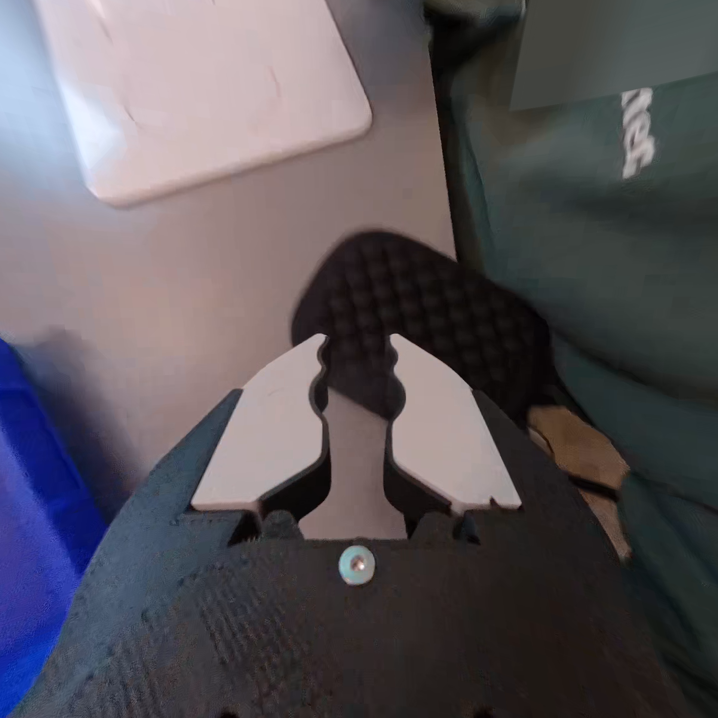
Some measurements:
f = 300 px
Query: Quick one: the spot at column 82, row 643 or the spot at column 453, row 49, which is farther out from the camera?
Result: the spot at column 453, row 49
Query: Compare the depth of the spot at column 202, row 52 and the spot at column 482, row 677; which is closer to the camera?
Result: the spot at column 482, row 677
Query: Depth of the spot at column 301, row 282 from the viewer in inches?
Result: 9 inches
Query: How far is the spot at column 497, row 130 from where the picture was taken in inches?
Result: 9 inches
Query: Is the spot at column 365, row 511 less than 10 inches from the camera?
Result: yes
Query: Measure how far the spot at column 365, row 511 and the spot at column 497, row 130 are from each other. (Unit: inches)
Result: 11 inches
